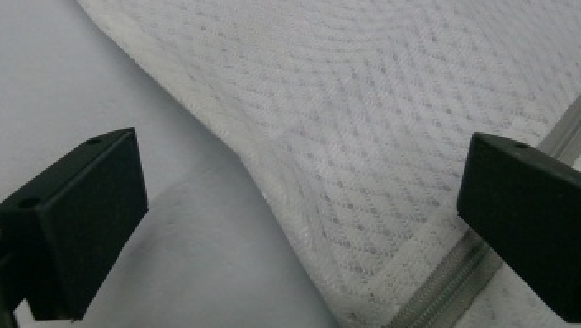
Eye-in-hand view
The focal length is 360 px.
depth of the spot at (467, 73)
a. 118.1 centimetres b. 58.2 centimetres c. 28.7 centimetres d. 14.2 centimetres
d.
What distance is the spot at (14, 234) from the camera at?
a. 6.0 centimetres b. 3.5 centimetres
a.
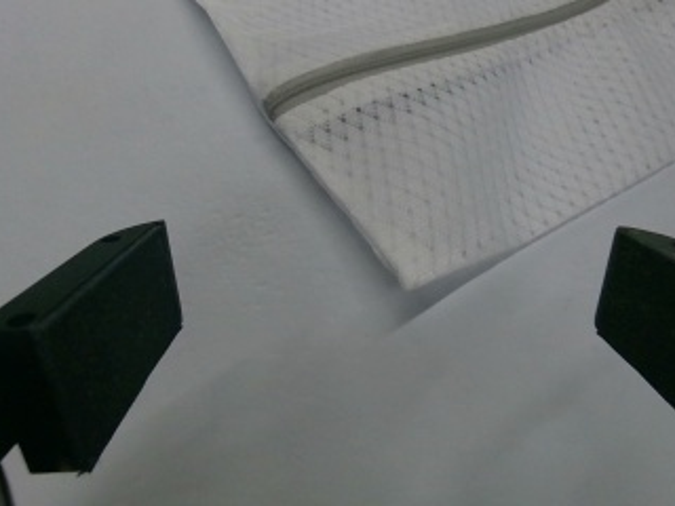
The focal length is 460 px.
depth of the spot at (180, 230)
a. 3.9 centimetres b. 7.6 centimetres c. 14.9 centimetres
c.
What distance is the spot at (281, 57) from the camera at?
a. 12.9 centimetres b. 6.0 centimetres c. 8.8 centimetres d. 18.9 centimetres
d.
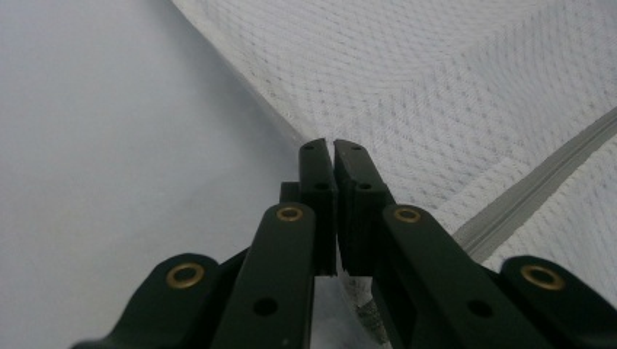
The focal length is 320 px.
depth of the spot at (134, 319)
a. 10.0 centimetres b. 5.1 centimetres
b.
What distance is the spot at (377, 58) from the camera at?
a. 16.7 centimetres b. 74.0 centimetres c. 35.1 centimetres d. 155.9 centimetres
a.
